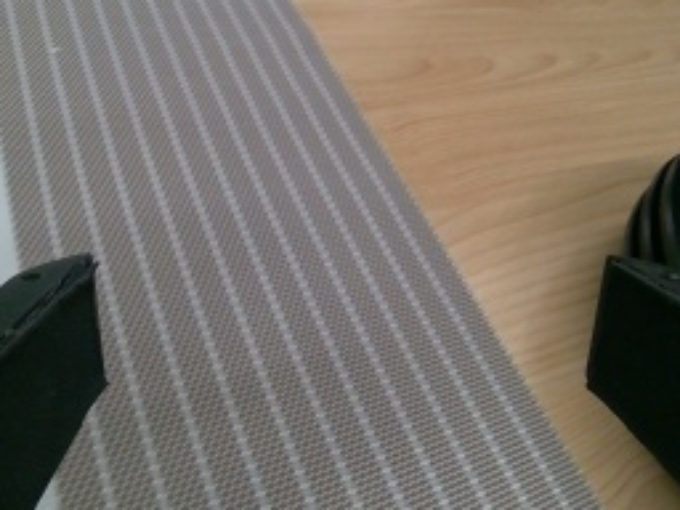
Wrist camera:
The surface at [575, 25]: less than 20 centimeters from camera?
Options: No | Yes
No
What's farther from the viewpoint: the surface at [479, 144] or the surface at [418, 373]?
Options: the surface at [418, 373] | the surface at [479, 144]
the surface at [479, 144]
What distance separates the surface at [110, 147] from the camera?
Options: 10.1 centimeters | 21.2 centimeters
21.2 centimeters
